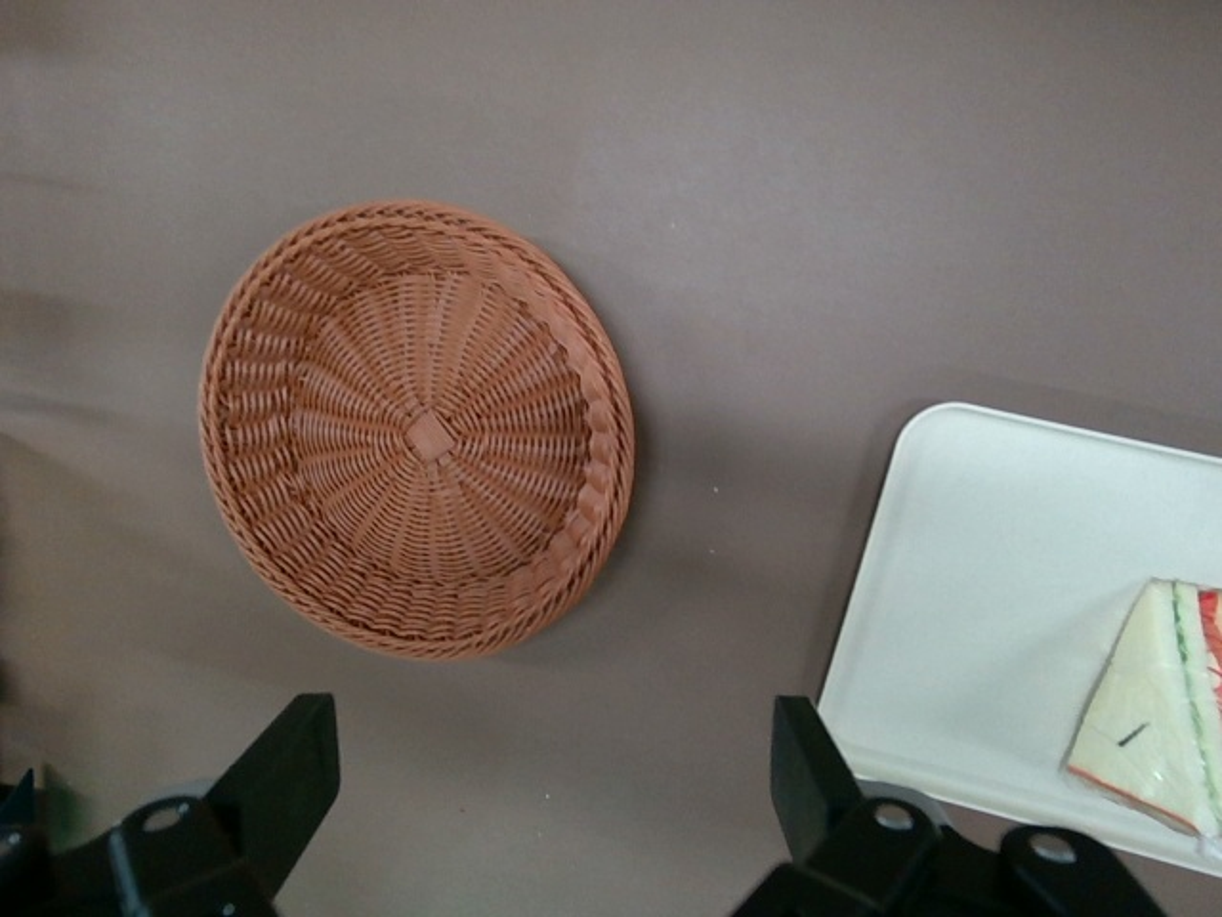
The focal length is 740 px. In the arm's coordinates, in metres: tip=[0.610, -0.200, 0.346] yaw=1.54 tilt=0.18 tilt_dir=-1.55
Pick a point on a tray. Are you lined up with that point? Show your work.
Tray: pixel (1020, 533)
Spot straight below the gripper: (685, 457)
Error right in the image ≈ 0.212 m
Error up in the image ≈ -0.044 m
Image right, in the arm's axes = (cos(yaw), sin(yaw)) = (cos(1.54), sin(1.54)) = (0.031, 1.000)
Image up, in the arm's axes = (-sin(yaw), cos(yaw)) = (-1.000, 0.031)
Move = error right × image right + error up × image up = 0.212 × (0.031, 1.000) + (-0.044) × (-1.000, 0.031) = (0.051, 0.211) m
New position = tip + move = (0.610, -0.200) + (0.051, 0.211) = (0.661, 0.011) m
Length of the move = √(0.051² + 0.211²) = 0.217 m
Lined up (within 0.02 m)? 0.217 ≥ 0.02, so no
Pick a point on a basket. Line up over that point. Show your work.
Basket: pixel (417, 415)
Spot straight below the gripper: (685, 457)
Error right in the image ≈ -0.181 m
Error up in the image ≈ 0.029 m
Image right, in the arm's axes = (cos(yaw), sin(yaw)) = (cos(1.54), sin(1.54)) = (0.031, 1.000)
Image up, in the arm's axes = (-sin(yaw), cos(yaw)) = (-1.000, 0.031)
Move = error right × image right + error up × image up = -0.181 × (0.031, 1.000) + 0.029 × (-1.000, 0.031) = (-0.035, -0.180) m
New position = tip + move = (0.610, -0.200) + (-0.035, -0.180) = (0.575, -0.380) m
Length of the move = √((-0.035)² + (-0.180)²) = 0.183 m
Already lined up (within 0.02 m)? 0.183 ≥ 0.02, so no
